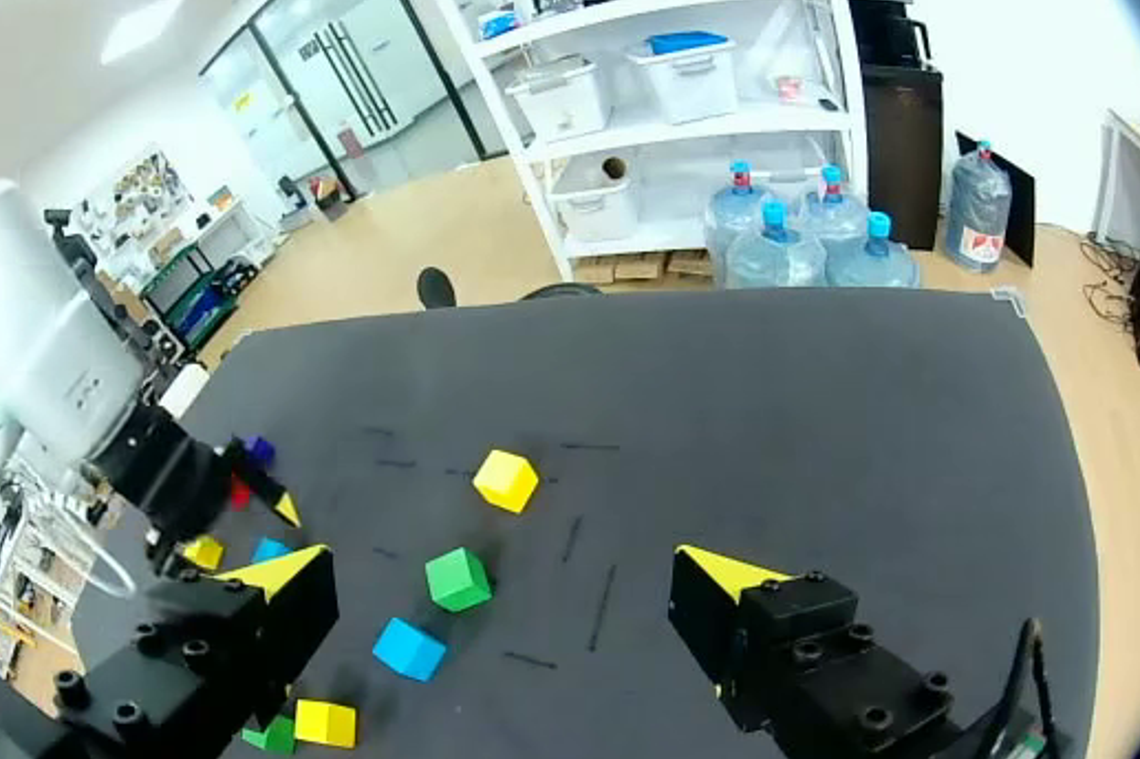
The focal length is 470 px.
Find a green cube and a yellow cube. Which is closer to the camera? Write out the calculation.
Green cube: at (457, 581), depth ≈ 27.4 cm
Yellow cube: at (508, 482), depth ≈ 31.3 cm
Depths: 27.4 < 31.3
Closer: green cube
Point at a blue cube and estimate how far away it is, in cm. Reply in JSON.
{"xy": [413, 654], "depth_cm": 24.8}
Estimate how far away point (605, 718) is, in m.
0.21
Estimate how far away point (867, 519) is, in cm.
21.9
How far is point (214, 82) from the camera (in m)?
3.13
